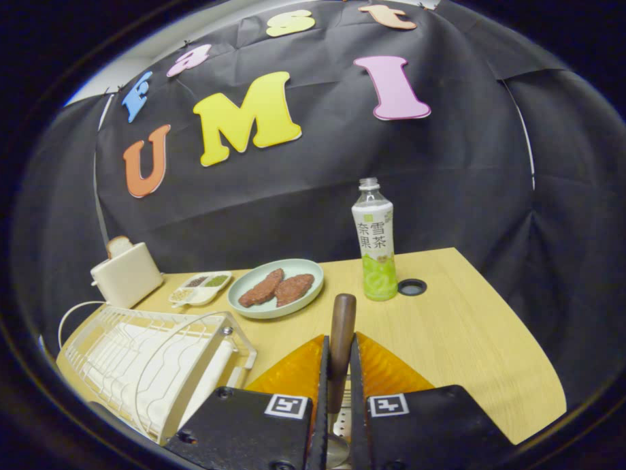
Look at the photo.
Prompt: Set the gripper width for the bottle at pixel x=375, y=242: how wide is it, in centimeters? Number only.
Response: 5.0

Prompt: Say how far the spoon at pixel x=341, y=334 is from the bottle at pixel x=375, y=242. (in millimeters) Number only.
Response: 210

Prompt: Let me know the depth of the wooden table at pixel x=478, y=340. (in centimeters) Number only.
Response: 22.9

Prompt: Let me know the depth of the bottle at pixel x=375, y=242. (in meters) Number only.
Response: 0.315

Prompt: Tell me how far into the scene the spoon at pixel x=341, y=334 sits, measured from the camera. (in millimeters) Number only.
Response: 124

